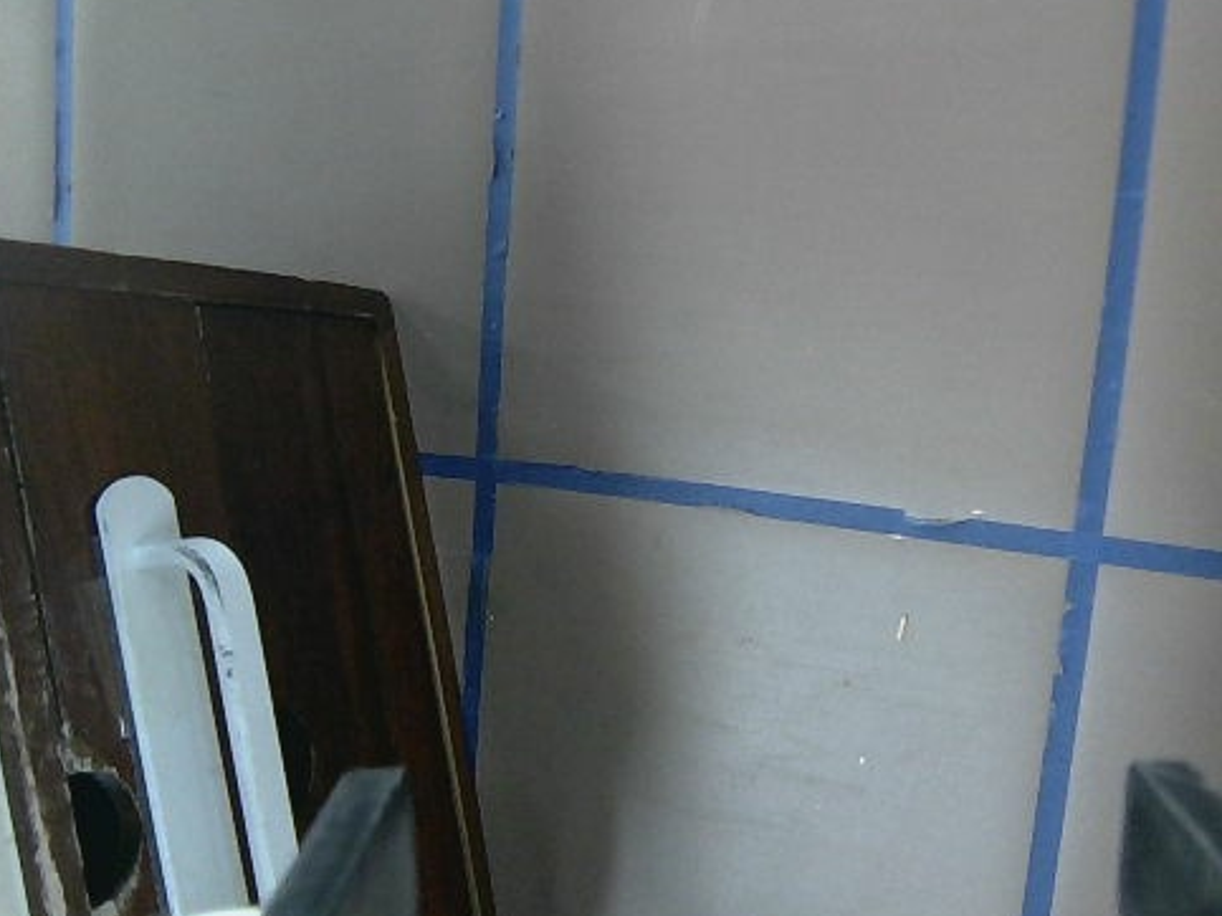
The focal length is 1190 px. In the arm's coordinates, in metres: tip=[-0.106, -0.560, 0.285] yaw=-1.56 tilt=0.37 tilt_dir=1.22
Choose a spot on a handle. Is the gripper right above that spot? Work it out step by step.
Handle: at (148, 557)
Going straight down, the gripper lands at: (992, 554)
Offset right in the picture ≈ -0.220 m
Offset up in the picture ≈ 0.010 m
Picture right, in the arm's axes = (cos(yaw), sin(yaw)) = (cos(-1.56), sin(-1.56)) = (0.011, -1.000)
Picture up, in the arm's axes = (-sin(yaw), cos(yaw)) = (1.000, 0.011)
Move = offset right × picture right + offset up × picture up = -0.220 × (0.011, -1.000) + 0.010 × (1.000, 0.011) = (0.008, 0.220) m
Goal = tip + move = (-0.106, -0.560) + (0.008, 0.220) = (-0.098, -0.340) m
Length of the move = √(0.008² + 0.220²) = 0.220 m
Lined up (within 0.02 m)? 0.220 ≥ 0.02, so no
